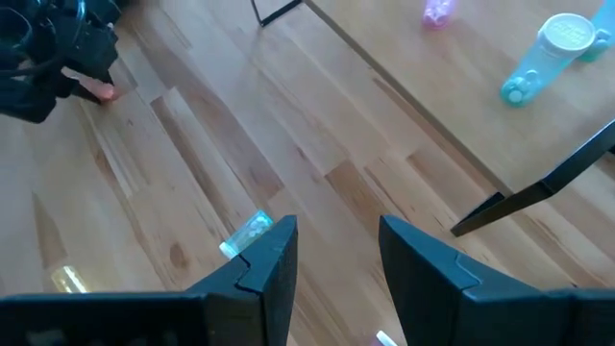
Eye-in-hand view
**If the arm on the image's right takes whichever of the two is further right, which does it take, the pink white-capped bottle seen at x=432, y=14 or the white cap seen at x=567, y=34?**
the white cap

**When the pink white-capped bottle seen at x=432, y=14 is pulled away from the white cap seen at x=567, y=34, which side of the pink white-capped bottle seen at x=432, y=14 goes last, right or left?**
right

